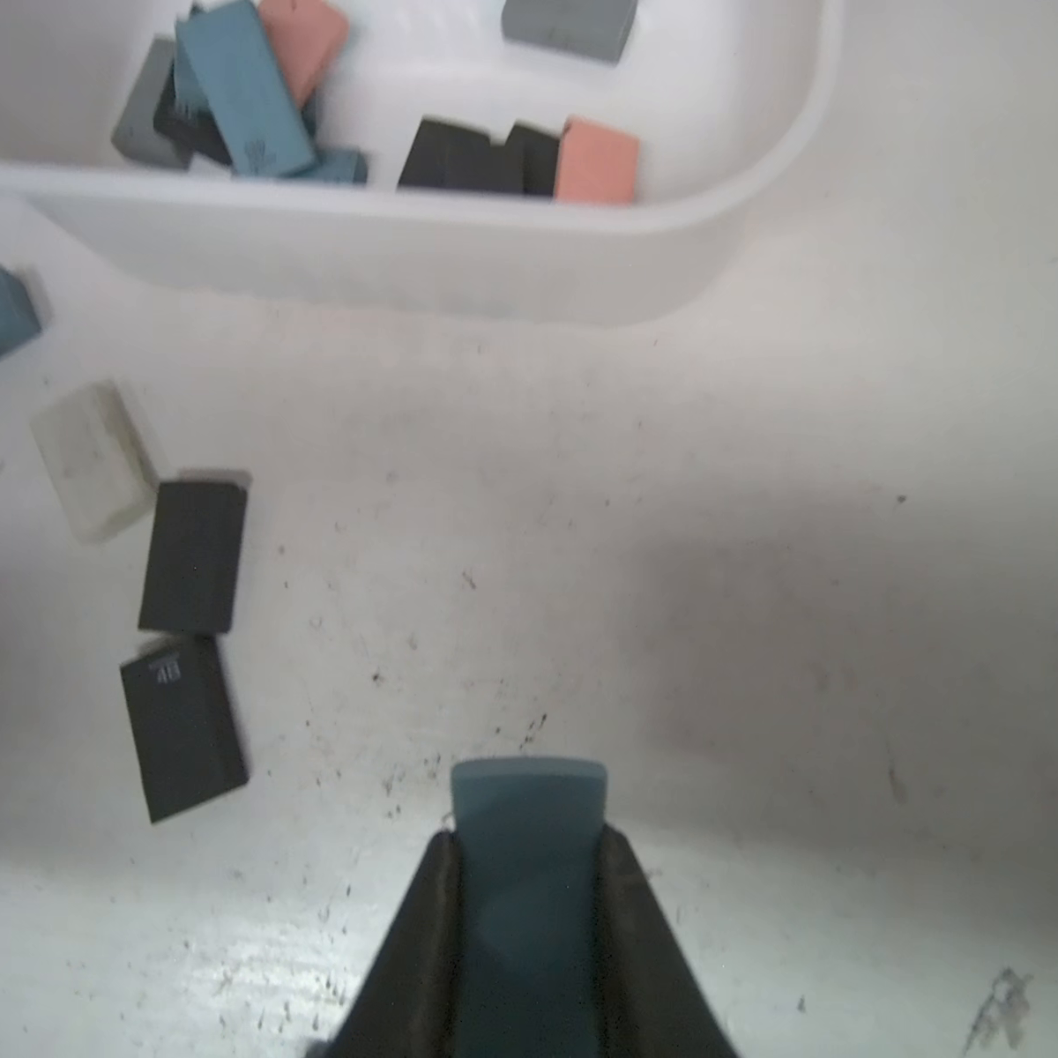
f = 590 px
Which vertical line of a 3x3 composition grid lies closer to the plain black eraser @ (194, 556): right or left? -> Left
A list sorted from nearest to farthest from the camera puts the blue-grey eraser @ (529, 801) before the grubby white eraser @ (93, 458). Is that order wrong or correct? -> Correct
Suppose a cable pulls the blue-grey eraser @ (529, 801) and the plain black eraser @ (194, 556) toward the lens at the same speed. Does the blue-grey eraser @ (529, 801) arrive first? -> Yes
